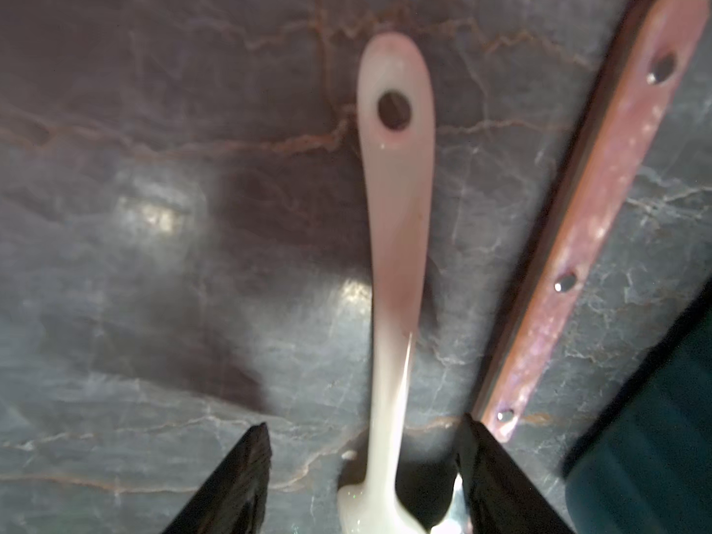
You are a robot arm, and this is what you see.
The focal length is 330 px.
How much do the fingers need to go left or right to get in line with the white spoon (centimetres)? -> Right by 0.4 cm
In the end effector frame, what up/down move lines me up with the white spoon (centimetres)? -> Down by 4.4 cm
